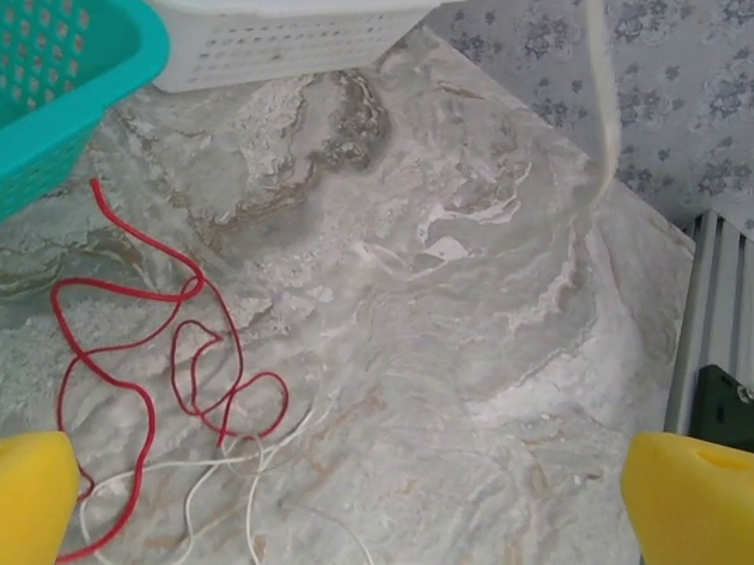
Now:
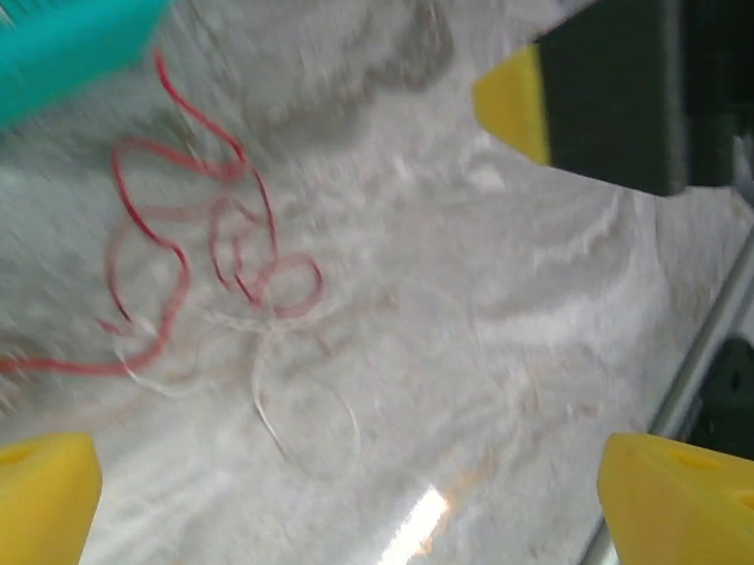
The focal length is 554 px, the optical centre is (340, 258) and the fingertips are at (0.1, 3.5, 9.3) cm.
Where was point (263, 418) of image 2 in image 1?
out of view
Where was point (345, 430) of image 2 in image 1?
[357, 561]
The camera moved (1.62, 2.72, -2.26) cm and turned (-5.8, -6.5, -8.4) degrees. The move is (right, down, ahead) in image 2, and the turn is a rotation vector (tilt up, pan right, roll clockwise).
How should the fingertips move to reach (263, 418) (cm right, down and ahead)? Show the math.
In image 1: out of view, so can't triangulate
Depth ≈ 28.9 cm
Right of the camera = (x - centre x) · depth / focal length = (263 - 340) · 28.9 / 554 = -4.0 cm
Down from the camera = (y - centre y) · depth / focal length = (418 - 258) · 28.9 / 554 = 8.3 cm
From the fingertips = (right, down, depth) - fingertips = (-4.0, 8.3, 28.9) - (0.1, 3.5, 9.3) = (-4.1, 4.8, 19.6) cm
Between the fingers? no
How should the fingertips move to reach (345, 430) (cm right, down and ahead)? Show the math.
In image 1: (357, 561)
Lens distortion: small
With the camera's turn undone = (357, 561) rotated by (5.8, 6.5, 8.4) degrees = (379, 497)
Parallax in y = 497 - 430 = 67 px
Pixels from centre = 497 - 258 = 239 px
Depth = (focal length · move down - pixels from centre · move ahead) / parallax = (554 · 2.72 - 239 · (-2.26)) / 67 = (1506.88 - (-540.14)) / 67 = 2047.02 / 67 = 30.6 cm
Right of the camera = (x - centre x) · depth / focal length = (345 - 340) · 30.6 / 554 = 0.3 cm
Down from the camera = (y - centre y) · depth / focal length = (430 - 258) · 30.6 / 554 = 9.5 cm
From the fingertips = (right, down, depth) - fingertips = (0.3, 9.5, 30.6) - (0.1, 3.5, 9.3) = (0.2, 6.0, 21.3) cm
Between the fingers? no
